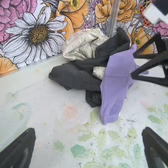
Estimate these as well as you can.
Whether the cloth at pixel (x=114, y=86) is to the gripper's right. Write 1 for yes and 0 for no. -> 1
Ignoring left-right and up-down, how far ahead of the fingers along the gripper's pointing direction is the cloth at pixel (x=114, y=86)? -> Close to 26.3 cm.
